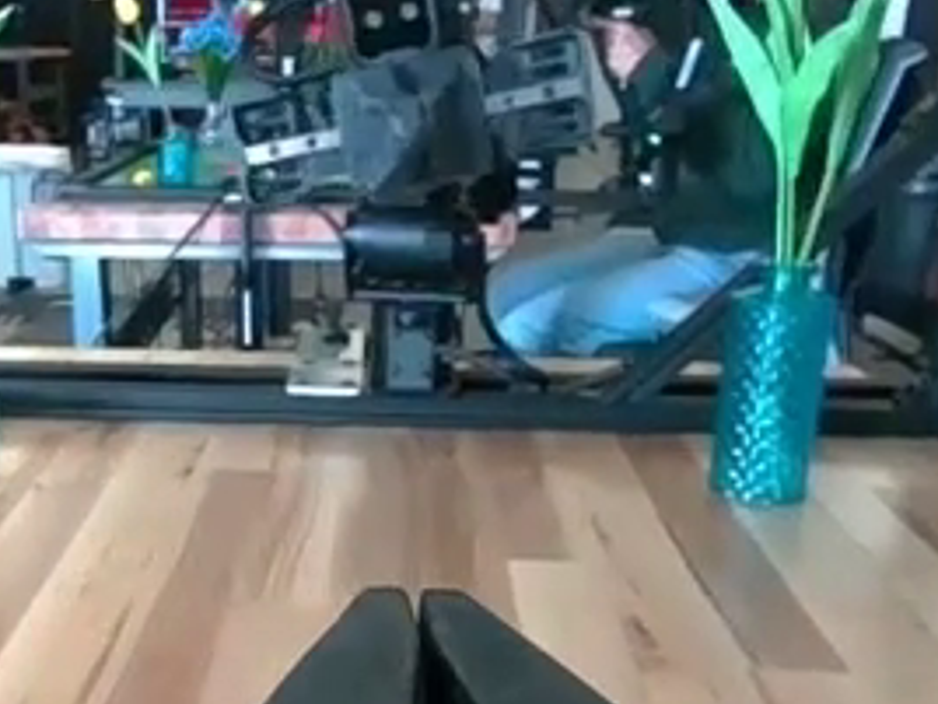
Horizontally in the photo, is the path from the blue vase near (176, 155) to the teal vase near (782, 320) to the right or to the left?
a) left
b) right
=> b
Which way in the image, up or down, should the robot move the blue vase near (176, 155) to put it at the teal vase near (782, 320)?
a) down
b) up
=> a
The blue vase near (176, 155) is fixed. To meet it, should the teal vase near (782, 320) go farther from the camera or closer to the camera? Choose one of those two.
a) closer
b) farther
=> b
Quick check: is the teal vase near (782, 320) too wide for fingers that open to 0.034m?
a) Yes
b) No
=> a
